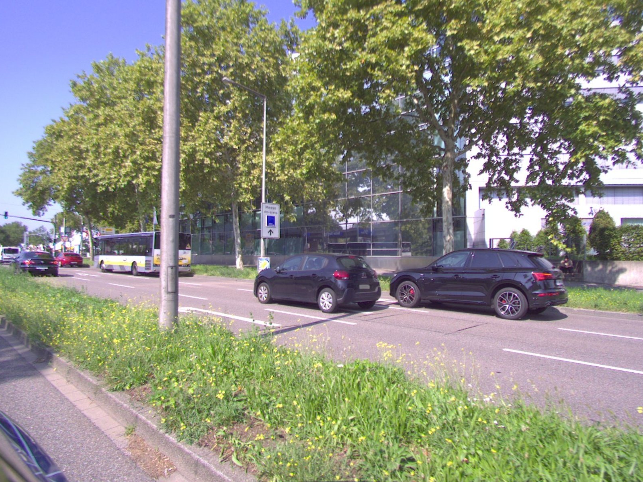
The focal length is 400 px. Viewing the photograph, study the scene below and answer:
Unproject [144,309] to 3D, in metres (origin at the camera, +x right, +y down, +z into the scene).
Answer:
(-4.42, 1.66, 10.25)

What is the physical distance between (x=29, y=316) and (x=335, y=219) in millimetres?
33644

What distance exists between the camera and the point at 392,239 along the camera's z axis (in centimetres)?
6481

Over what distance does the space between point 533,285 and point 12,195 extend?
52.3 meters

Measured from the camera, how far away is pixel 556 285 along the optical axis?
28.0 feet

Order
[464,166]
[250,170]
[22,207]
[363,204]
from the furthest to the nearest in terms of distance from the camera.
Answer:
[22,207] → [363,204] → [250,170] → [464,166]

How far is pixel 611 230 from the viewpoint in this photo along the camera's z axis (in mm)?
18930

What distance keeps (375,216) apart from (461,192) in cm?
2409

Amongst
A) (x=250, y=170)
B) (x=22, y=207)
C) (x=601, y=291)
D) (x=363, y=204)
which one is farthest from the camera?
(x=22, y=207)

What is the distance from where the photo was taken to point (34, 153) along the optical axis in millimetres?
43576

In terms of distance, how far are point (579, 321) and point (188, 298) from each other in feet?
36.2

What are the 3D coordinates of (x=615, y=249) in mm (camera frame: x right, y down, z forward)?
(14355, 383, 18959)

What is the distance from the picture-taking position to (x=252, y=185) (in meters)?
23.7

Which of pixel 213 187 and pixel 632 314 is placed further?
pixel 213 187

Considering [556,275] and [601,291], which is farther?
[601,291]

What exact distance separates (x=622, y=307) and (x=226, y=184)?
25044 mm

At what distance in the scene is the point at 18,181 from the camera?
44.1m

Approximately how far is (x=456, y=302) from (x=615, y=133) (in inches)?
265

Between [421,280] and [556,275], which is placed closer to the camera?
[556,275]

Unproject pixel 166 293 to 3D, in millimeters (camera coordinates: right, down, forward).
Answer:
(-5728, 1876, 15179)

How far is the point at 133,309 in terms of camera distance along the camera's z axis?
10146 millimetres

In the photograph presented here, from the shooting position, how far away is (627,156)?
35.8ft

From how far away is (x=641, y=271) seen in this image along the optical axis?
17.9m
